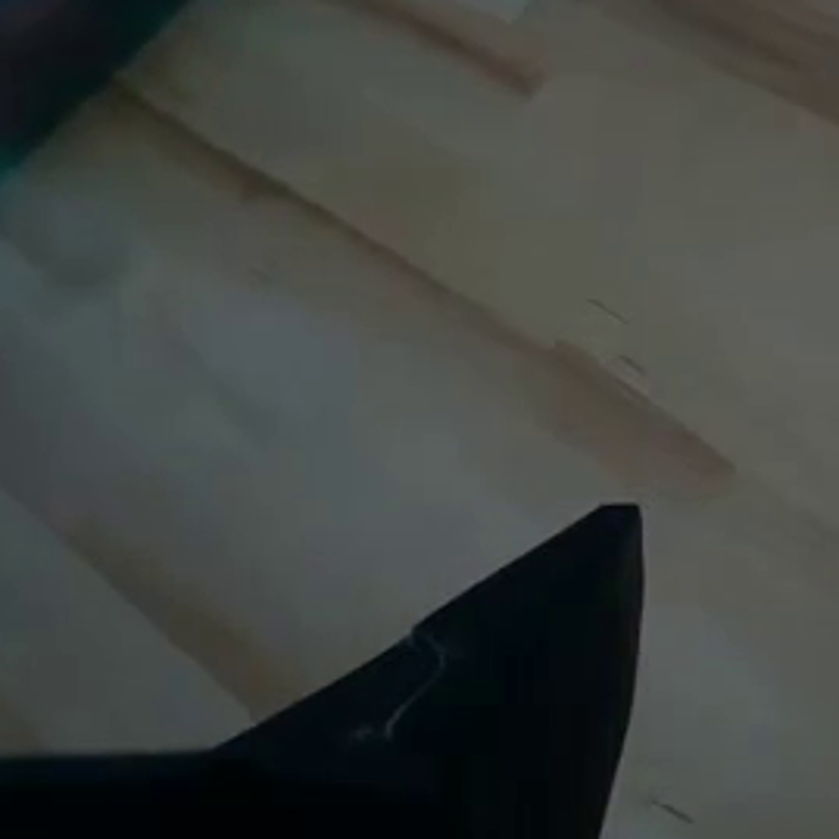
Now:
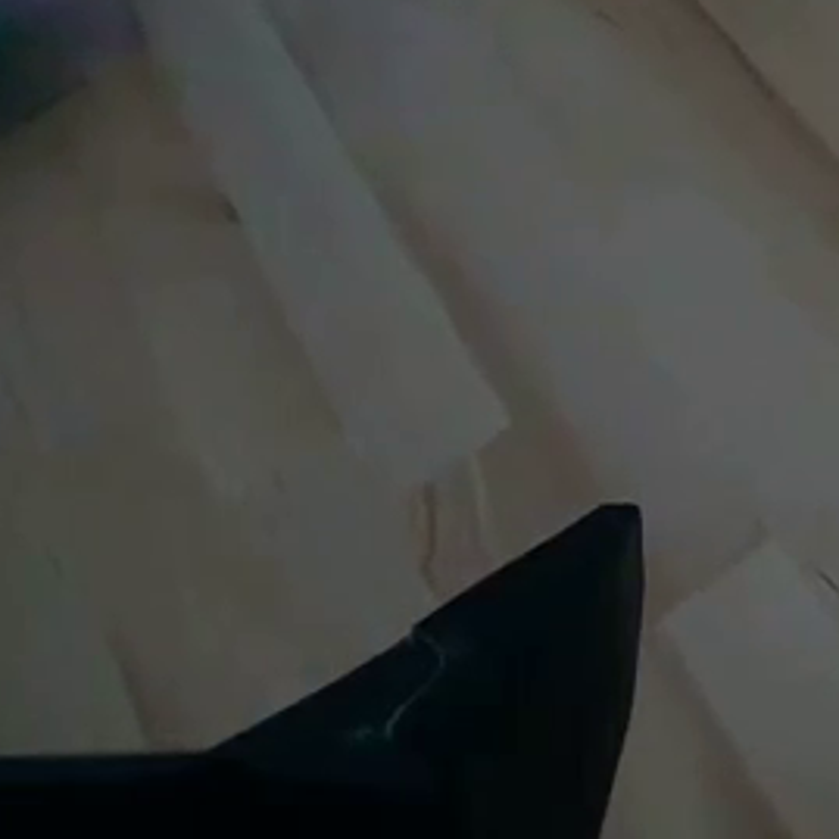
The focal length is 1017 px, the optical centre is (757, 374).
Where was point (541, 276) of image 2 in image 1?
[284, 583]
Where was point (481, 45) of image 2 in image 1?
[144, 350]
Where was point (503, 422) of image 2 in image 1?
hidden
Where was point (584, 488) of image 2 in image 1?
hidden
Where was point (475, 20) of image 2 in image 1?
[129, 325]
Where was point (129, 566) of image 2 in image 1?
out of view
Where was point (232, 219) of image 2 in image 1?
out of view
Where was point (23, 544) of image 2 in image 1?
out of view
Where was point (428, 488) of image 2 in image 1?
out of view
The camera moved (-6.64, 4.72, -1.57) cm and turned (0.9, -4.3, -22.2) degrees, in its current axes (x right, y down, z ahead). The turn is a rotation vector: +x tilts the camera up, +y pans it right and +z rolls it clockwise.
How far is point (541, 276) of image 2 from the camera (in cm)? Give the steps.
Same point in image 1: (284, 583)
Lens distortion: small
Corrected for the turn = (284, 583) rotated by (-0.9, 4.3, 22.2) degrees = (327, 418)
Parallax in x = 327 - 541 = -214 px
Pixels from centre = 327 - 757 = -430 px
Depth = (focal length * move right - pixels from centre * move ahead) / parallax = (1017 * (-6.64) - (-430) * (-1.57)) / (-214) = (-6752.88 - 675.1) / (-214) = -7427.98 / (-214) = 34.7 cm
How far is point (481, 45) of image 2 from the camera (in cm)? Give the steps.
Same point in image 1: (144, 350)
Lens distortion: small
Corrected for the turn = (144, 350) rotated by (-0.9, 4.3, 22.2) degrees = (292, 160)
Parallax in x = 292 - 481 = -189 px
Pixels from centre = 292 - 757 = -465 px
Depth = (focal length * move right - pixels from centre * move ahead) / parallax = (1017 * (-6.64) - (-465) * (-1.57)) / (-189) = (-6752.88 - 730.05) / (-189) = -7482.93 / (-189) = 39.6 cm
